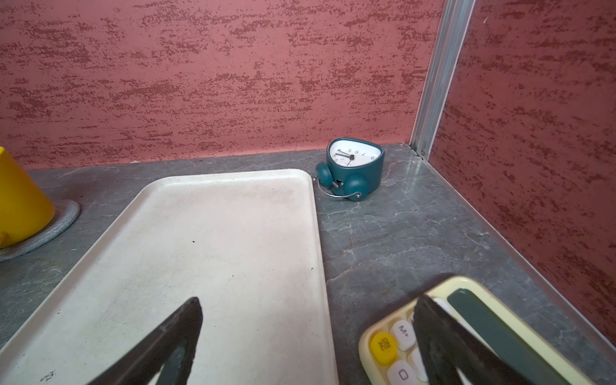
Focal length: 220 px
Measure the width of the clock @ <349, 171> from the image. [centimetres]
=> Approx. 9.2 cm.
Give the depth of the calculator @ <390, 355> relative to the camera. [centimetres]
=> Approx. 15.3 cm.
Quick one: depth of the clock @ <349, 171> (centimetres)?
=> Approx. 29.5 cm.
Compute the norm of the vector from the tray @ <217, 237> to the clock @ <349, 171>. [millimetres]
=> Approx. 191 mm.
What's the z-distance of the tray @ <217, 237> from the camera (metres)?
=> Approx. 0.274 m.
